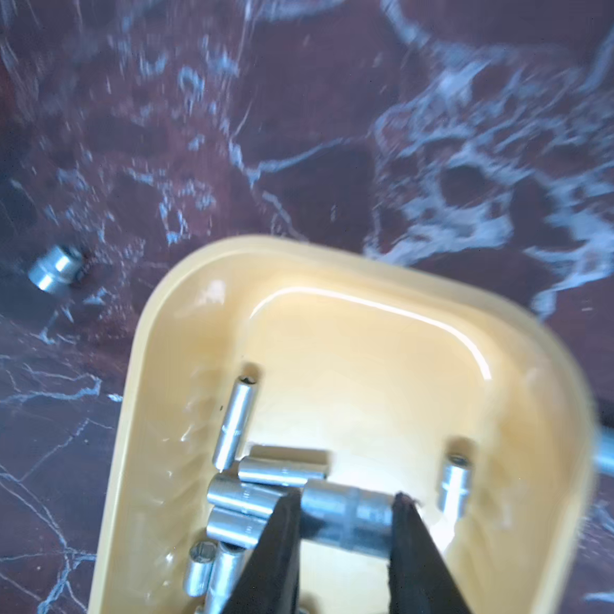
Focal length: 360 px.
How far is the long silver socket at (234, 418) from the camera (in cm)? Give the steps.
Physical size ≈ 5.0 cm
Endpoints: (219, 470), (248, 376)
Size in pixels = √((248 - 219)² + (470 - 376)²) = 98 px
Distance from the camera = focal length · physical size / size in pixels = 360 · 5.0 / 98 = 18.4 cm
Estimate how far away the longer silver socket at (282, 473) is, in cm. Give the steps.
Physical size ≈ 4.7 cm
Endpoints: (238, 469), (325, 477)
Size in pixels = √((325 - 238)² + (477 - 469)²) = 87 px
Distance from the camera = focal length · physical size / size in pixels = 360 · 4.7 / 87 = 19.4 cm
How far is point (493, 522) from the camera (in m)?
0.16
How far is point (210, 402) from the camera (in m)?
0.20
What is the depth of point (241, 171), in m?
0.19
